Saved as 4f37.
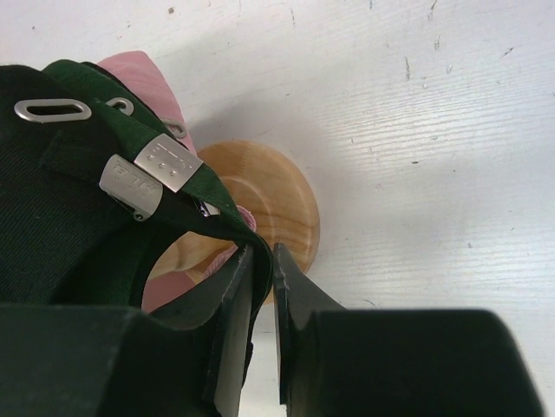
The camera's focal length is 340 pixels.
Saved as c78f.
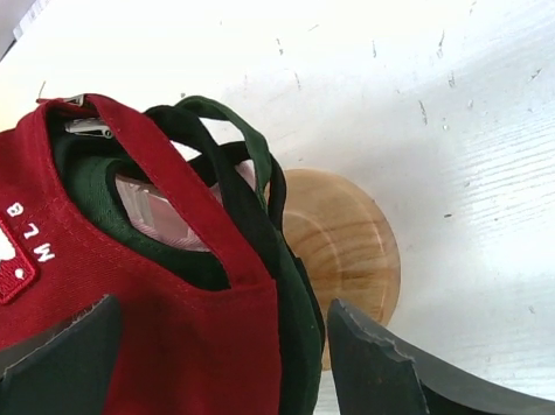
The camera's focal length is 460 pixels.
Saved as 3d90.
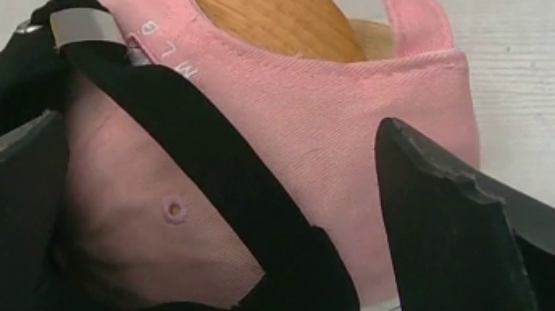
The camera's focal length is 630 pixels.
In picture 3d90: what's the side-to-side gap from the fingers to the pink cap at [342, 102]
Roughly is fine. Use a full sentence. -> The left/right displacement of the pink cap at [342, 102] relative to the tool tip is 35 mm to the right.
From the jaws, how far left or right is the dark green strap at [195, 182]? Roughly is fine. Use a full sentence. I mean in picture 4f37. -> Measured sideways from the fingers, the position of the dark green strap at [195, 182] is 28 mm to the left.
